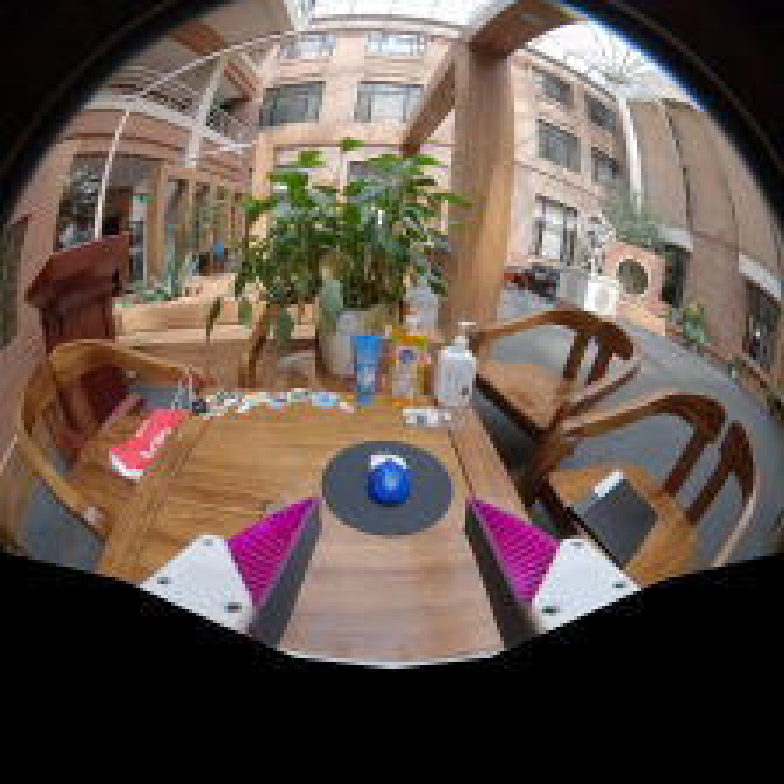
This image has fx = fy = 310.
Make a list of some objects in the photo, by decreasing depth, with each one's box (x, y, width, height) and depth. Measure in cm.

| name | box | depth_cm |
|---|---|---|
| white statue | [584, 210, 32, 63] | 430.2 |
| wooden chair | [469, 308, 171, 136] | 111.9 |
| green potted plant | [234, 150, 235, 224] | 107.1 |
| wooden chair | [238, 304, 77, 84] | 95.2 |
| white pump bottle | [434, 322, 42, 84] | 66.6 |
| blue tube | [350, 336, 32, 70] | 63.9 |
| yellow liquid bottle | [388, 312, 42, 94] | 63.3 |
| black notebook | [570, 469, 88, 98] | 58.8 |
| round black mouse pad | [322, 441, 130, 95] | 48.7 |
| blue computer mouse | [368, 455, 42, 49] | 43.4 |

